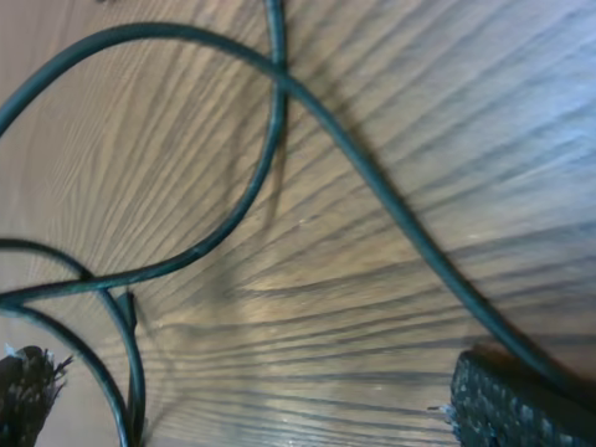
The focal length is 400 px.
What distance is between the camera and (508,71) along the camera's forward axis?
0.087 meters

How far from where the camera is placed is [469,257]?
100 millimetres

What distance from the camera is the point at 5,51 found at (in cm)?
39.1

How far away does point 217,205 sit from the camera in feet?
0.550

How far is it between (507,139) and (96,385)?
14.77 inches

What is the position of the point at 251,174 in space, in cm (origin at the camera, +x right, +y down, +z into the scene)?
(-1.8, -1.8, 14.9)

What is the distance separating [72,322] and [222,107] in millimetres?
313

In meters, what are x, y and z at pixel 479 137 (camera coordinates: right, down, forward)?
(0.040, -0.019, 0.094)

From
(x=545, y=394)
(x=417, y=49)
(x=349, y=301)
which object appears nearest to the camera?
(x=545, y=394)

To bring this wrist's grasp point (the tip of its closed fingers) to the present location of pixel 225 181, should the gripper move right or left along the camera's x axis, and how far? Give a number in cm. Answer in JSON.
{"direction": "left", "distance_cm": 2.0}

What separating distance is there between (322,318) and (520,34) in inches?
3.71

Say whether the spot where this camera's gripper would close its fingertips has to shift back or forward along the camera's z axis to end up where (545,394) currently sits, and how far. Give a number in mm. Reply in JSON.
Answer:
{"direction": "back", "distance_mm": 18}

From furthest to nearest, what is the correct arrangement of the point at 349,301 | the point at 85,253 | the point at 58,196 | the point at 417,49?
the point at 58,196 → the point at 85,253 → the point at 349,301 → the point at 417,49

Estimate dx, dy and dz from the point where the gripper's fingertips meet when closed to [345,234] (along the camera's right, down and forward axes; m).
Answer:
(0.024, -0.031, 0.029)

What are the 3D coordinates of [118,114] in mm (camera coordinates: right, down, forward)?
(-103, -62, 221)

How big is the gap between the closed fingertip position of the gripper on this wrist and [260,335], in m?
0.068

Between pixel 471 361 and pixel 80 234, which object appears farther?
pixel 80 234

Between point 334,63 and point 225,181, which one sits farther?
point 225,181

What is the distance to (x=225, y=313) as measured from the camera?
6.98 inches

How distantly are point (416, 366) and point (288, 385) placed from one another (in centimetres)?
5.9

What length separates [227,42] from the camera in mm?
141

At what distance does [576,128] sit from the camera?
82mm

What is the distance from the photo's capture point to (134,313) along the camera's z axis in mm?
250

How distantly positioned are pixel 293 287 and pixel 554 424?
8.7 cm

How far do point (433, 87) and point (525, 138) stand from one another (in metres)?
0.024

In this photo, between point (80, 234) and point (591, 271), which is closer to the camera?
point (591, 271)

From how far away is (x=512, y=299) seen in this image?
9.5 cm
